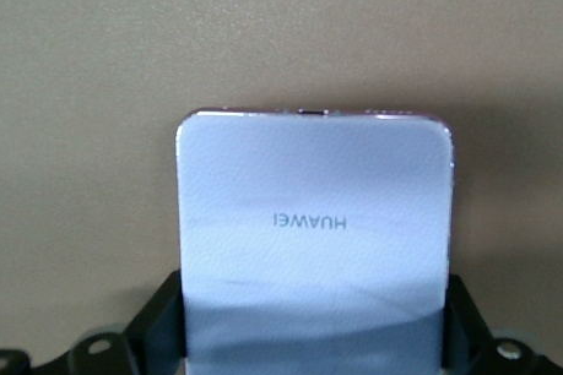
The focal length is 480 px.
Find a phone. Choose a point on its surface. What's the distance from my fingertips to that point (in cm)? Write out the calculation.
Where the fingertips would meet: at (320, 291), depth ≈ 16.4 cm
Phone: at (314, 211), depth ≈ 12.8 cm
Forward = object depth - fingertip depth = 12.8 - 16.4 = -3.6 cm
Right of the fingertips ≈ 0.1 cm
Down from the fingertips ≈ -3.5 cm
Straight-line distance = sqrt(forward^2 + right^2 + down^2) = sqrt((-3.6)^2 + 0.1^2 + (-3.5)^2) = 5.0 cm
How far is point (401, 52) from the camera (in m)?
0.14
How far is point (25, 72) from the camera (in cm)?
14.0
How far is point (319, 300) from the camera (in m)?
0.13
